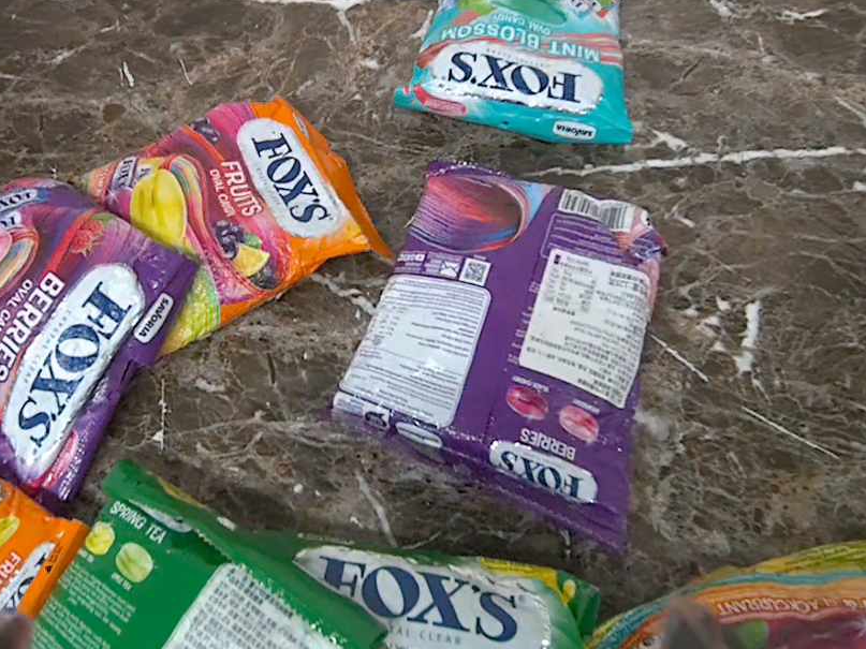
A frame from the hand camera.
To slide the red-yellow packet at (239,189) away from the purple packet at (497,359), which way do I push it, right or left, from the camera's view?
left
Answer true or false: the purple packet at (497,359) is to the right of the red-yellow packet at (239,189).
true
